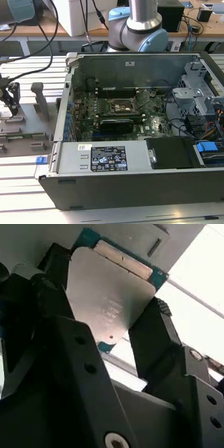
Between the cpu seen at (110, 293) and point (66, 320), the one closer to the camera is point (66, 320).
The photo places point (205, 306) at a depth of 236 millimetres.
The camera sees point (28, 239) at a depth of 192 millimetres.
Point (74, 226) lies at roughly 189 millimetres from the camera.
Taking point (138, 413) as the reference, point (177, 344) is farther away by 45 millimetres.
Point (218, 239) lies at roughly 207 millimetres from the camera.
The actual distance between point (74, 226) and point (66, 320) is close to 113 millimetres.
